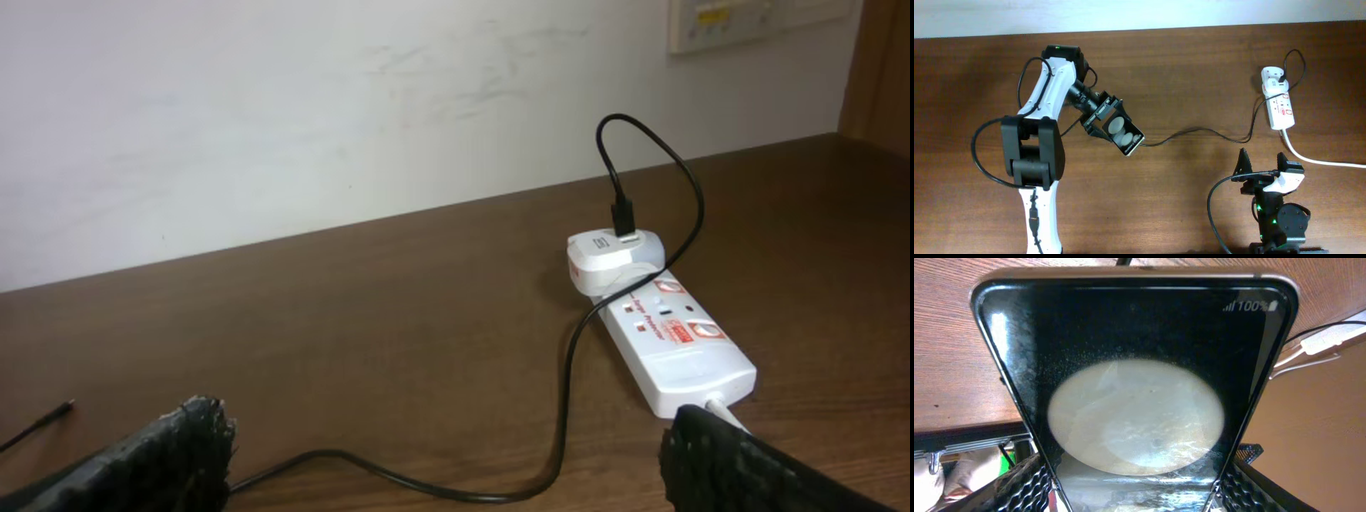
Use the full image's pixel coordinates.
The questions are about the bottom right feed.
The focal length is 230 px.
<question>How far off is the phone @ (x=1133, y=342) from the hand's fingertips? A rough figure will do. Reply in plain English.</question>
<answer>The gap from the gripper tips to the phone @ (x=1133, y=342) is around 59 millimetres.</answer>
